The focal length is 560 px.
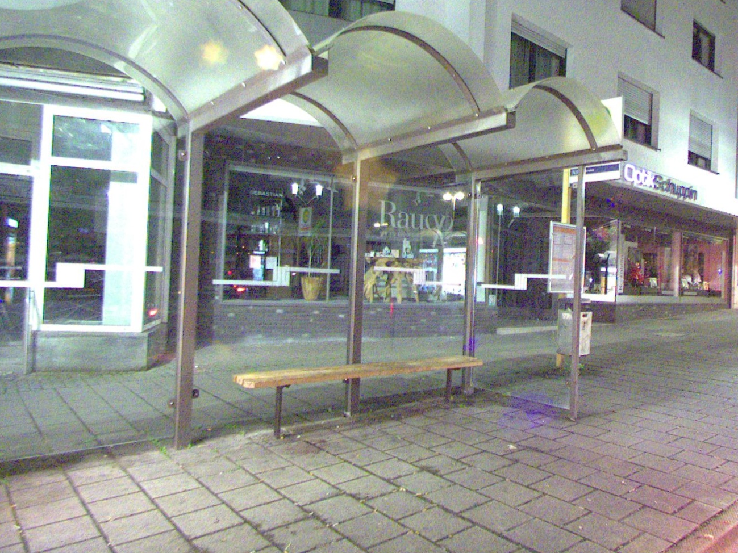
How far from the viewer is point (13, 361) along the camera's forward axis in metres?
6.78

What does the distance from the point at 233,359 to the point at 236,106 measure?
4654 mm

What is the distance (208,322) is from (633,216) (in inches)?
412

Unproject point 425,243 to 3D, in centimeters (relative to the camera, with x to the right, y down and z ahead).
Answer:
(154, -85, 1502)

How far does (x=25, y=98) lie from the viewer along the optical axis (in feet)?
22.4

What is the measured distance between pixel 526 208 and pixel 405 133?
9604 mm

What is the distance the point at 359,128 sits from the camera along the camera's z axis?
490cm

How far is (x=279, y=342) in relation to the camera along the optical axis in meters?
9.12

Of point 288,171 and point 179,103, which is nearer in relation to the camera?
point 179,103

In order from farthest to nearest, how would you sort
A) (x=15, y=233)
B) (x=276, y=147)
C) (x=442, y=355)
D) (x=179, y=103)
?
(x=15, y=233)
(x=276, y=147)
(x=442, y=355)
(x=179, y=103)

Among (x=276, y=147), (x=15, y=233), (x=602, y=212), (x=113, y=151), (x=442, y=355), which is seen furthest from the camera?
(x=15, y=233)

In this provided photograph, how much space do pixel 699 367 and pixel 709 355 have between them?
1.15 meters

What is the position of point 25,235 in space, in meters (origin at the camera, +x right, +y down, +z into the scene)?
(-9.21, -1.06, 15.96)

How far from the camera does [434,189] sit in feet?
35.0

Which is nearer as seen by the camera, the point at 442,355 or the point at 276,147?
the point at 442,355

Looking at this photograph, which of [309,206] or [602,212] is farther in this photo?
[309,206]

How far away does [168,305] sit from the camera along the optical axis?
8.29 metres

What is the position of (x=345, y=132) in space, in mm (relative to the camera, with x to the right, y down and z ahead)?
(-200, -1243, 5071)

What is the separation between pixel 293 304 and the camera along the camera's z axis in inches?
369

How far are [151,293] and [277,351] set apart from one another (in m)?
1.93

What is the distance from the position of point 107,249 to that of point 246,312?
8.05ft

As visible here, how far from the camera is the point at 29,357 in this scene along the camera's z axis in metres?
6.79

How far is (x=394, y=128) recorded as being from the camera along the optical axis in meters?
4.67
